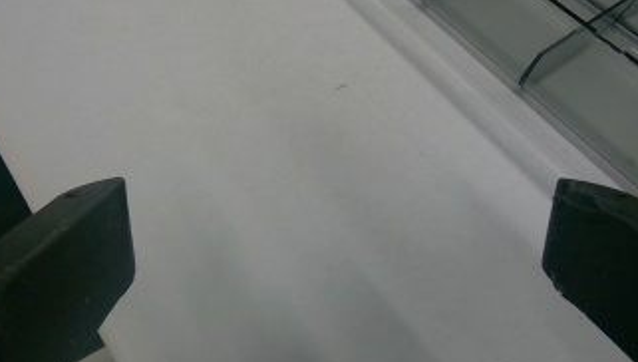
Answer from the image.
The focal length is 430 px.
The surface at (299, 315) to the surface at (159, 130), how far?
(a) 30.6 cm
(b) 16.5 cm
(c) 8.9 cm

(c)

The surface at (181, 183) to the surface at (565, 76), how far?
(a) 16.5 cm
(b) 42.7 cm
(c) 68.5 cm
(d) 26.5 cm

(a)

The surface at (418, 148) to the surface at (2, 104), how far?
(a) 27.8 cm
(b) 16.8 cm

(b)

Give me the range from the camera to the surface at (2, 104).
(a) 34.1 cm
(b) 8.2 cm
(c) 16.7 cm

(c)

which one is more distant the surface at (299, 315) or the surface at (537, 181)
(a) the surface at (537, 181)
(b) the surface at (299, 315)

(a)

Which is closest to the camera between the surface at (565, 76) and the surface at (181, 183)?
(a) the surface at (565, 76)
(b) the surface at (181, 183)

(b)

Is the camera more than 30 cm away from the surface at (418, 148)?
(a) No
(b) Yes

(a)

